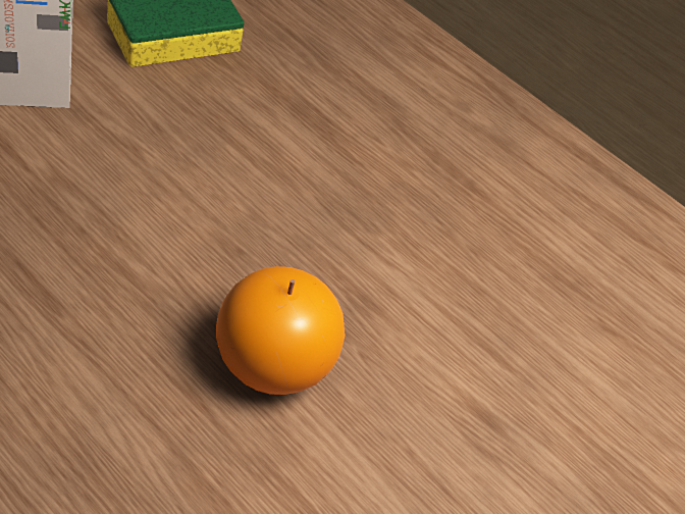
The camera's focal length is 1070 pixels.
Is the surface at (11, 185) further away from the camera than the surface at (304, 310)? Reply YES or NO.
YES
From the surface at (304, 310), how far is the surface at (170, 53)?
11.4 inches
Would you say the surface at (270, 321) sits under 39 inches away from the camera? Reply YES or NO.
YES
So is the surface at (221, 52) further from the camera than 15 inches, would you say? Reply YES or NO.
YES
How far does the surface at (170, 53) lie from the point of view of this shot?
30.6 inches
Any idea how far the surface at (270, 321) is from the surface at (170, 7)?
12.5 inches
